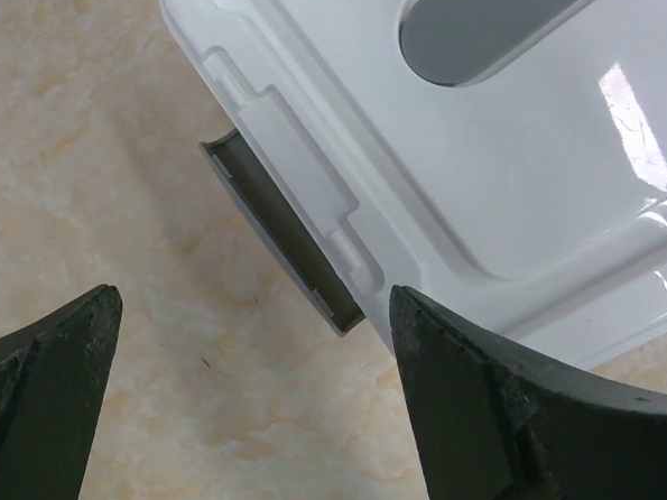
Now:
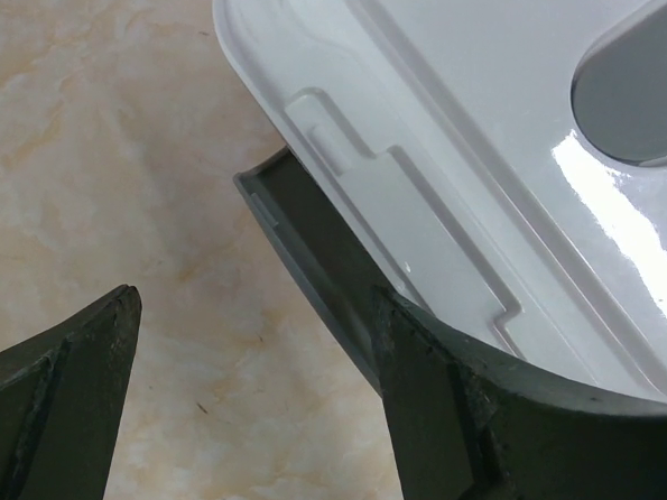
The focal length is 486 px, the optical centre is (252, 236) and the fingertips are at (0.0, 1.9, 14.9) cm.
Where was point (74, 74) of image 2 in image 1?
[101, 84]
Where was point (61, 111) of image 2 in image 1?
[90, 114]
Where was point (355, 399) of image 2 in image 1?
[339, 351]
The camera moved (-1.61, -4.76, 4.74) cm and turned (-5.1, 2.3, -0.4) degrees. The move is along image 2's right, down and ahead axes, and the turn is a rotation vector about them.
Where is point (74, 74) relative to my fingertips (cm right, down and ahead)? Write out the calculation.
Match in image 1: (101, 84)
Lens distortion: small
Without the rotation = (101, 84) rotated by (5.1, -2.3, 0.4) degrees = (75, 31)
Disparity in y = 31 - 74 = -43 px
Pixels from centre = 31 - 236 = -205 px
Depth = (focal length × move down - pixels from centre × move ahead) / disparity = (486 × (-4.76) - (-205) × 4.74) / (-43) = (-2313.36 - (-971.7)) / (-43) = -1341.66 / (-43) = 31.2 cm
Right of the camera = (x - centre x) × depth / focal length = (74 - 252) × 31.2 / 486 = -11.4 cm
Down from the camera = (y - centre y) × depth / focal length = (74 - 236) × 31.2 / 486 = -10.4 cm
From the fingertips = (right, down, depth) - fingertips = (-11.4, -10.4, 31.2) - (0.0, 1.9, 14.9) = (-11.4, -12.3, 16.3) cm
Between the fingers? no
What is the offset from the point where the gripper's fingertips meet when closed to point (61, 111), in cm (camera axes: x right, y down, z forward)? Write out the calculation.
Match in image 1: (90, 114)
Lens distortion: small
Without the rotation = (90, 114) rotated by (5.1, -2.3, 0.4) degrees = (64, 63)
Disparity in y = 63 - 111 = -48 px
Pixels from centre = 63 - 236 = -173 px
Depth = (focal length × move down - pixels from centre × move ahead) / disparity = (486 × (-4.76) - (-173) × 4.74) / (-48) = (-2313.36 - (-820.02)) / (-48) = -1493.34 / (-48) = 31.1 cm
Right of the camera = (x - centre x) × depth / focal length = (61 - 252) × 31.1 / 486 = -12.2 cm
Down from the camera = (y - centre y) × depth / focal length = (111 - 236) × 31.1 / 486 = -8.0 cm
From the fingertips = (right, down, depth) - fingertips = (-12.2, -8.0, 31.1) - (0.0, 1.9, 14.9) = (-12.2, -9.9, 16.2) cm
Between the fingers? no
